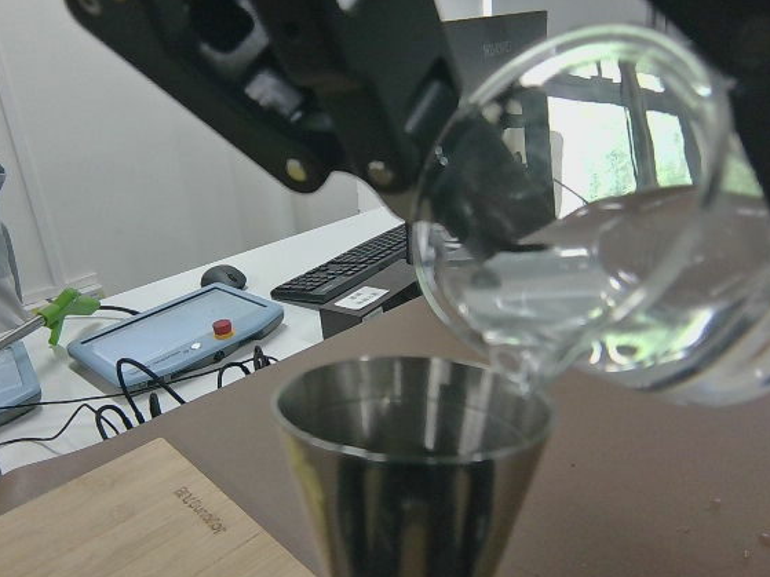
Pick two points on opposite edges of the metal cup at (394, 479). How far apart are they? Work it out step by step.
True span ≈ 3.6 cm
Edge pixels: (298, 479), (532, 479)
Apparent span = 532 − 298 = 234 px
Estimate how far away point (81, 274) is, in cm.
251.0
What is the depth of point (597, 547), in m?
0.434
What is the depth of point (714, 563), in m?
0.409
